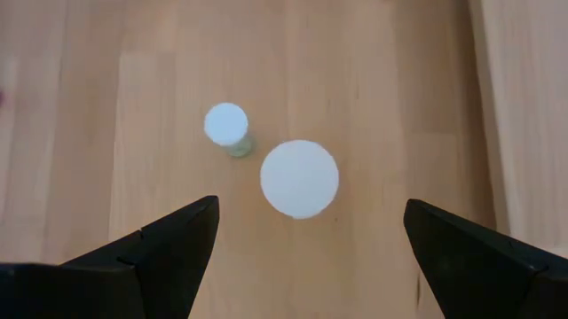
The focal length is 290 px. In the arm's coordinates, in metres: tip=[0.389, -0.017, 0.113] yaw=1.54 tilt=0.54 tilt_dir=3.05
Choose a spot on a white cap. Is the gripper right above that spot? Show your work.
White cap: pixel (225, 118)
Where the gripper would land: (301, 214)
Gap right in the image ≈ -0.045 m
Gap up in the image ≈ 0.059 m
Image right, in the arm's axes = (cos(yaw), sin(yaw)) = (cos(1.54), sin(1.54)) = (0.031, 1.000)
Image up, in the arm's axes = (-sin(yaw), cos(yaw)) = (-1.000, 0.031)
Move = gap right × image right + gap up × image up = -0.045 × (0.031, 1.000) + 0.059 × (-1.000, 0.031) = (-0.060, -0.043) m
New position = tip + move = (0.389, -0.017) + (-0.060, -0.043) = (0.329, -0.060) m
Distance to move = √((-0.060)² + (-0.043)²) = 0.074 m
Lined up (within 0.02 m)? 0.074 ≥ 0.02, so no
